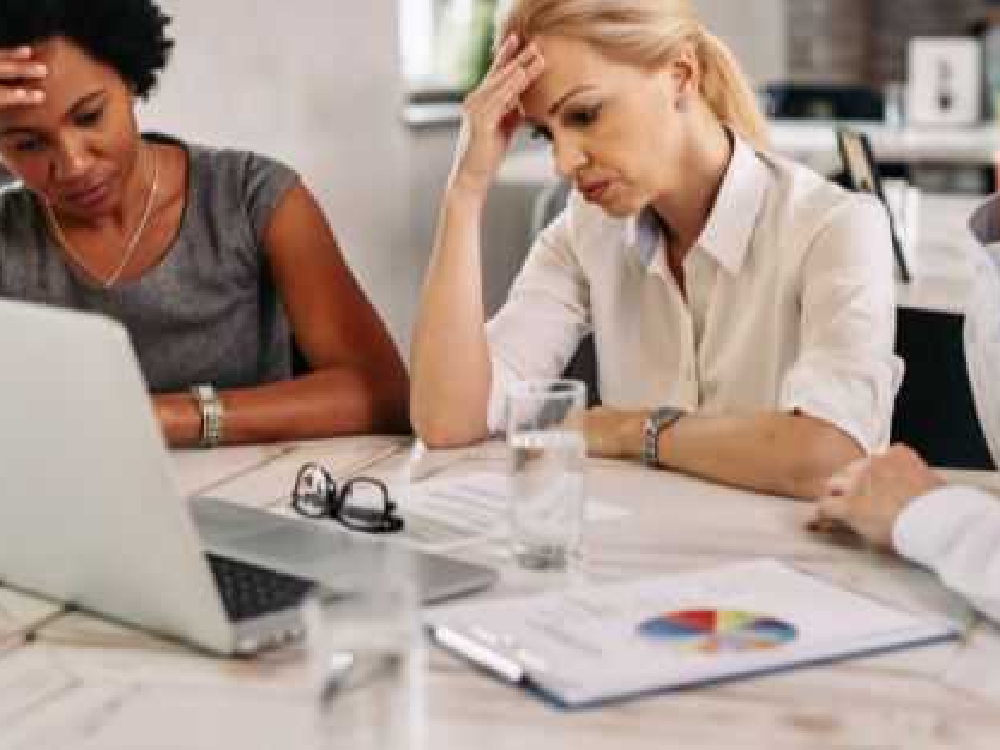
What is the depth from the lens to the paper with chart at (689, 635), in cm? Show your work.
Edge pixels: (428, 615), (953, 635)
Physical size across the line of sight ≈ 37.8 cm
Apparent size = √((953 − 428)² + (635 − 615)²) = 525 px
Focal length ≈ 1870 px
Distance from the camera = focal length × physical size / apparent size = 1870 × 37.8 / 525 = 134.6 cm
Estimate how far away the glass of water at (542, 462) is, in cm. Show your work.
Edge pixels: (548, 381), (543, 570)
Physical size across the line of sight ≈ 15.8 cm
Apparent size = √((548 − 543)² + (570 − 381)²) = 189 px
Distance from the camera = focal length × physical size / apparent size = 1870 × 15.8 / 189 = 156.3 cm
